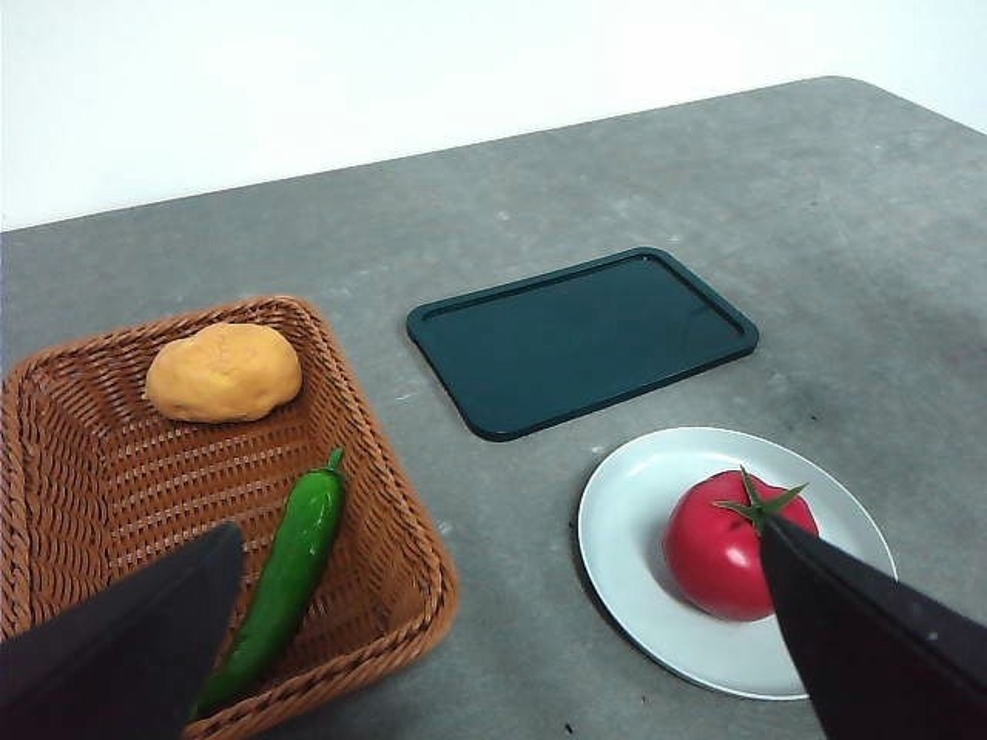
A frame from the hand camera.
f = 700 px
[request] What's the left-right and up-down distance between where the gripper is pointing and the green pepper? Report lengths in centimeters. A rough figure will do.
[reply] left 11, then down 16
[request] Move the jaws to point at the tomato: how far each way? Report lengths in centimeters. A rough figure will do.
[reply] right 11, then down 14
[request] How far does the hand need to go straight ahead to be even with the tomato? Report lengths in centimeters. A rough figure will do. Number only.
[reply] 21
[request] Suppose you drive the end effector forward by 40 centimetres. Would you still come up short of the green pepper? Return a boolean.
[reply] false
